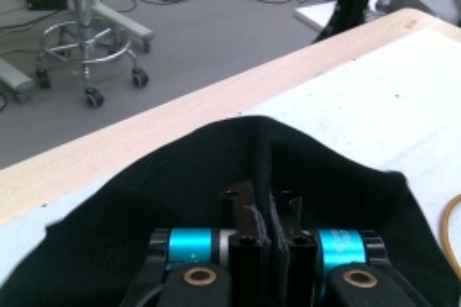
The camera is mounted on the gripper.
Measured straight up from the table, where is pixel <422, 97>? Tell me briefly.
Pixel <422, 97> is 0.000 m above the table.
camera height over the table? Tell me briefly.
The camera is 0.227 m above the table.
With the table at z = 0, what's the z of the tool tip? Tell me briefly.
The tool tip's height over the table is 0.139 m.
